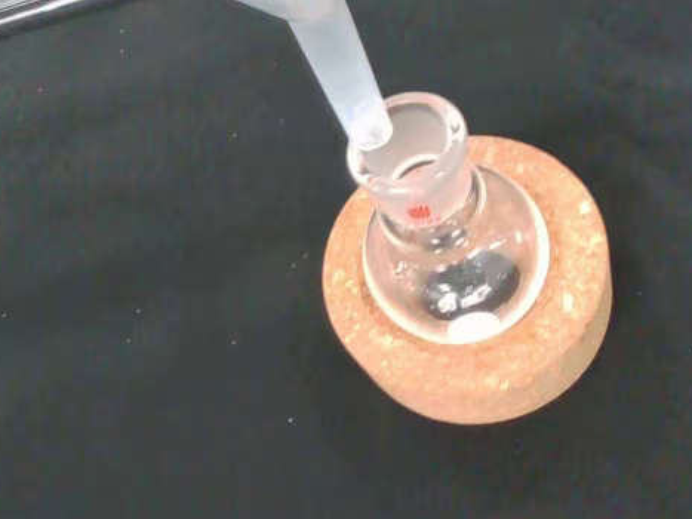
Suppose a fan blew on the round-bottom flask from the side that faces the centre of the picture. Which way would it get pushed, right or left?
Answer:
Right.
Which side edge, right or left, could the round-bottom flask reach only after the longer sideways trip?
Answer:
Left.
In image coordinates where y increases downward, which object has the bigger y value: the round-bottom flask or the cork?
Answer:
The cork.
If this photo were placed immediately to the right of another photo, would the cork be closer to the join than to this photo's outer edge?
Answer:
No.
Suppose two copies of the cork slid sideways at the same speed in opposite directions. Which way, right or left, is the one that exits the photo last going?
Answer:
Left.
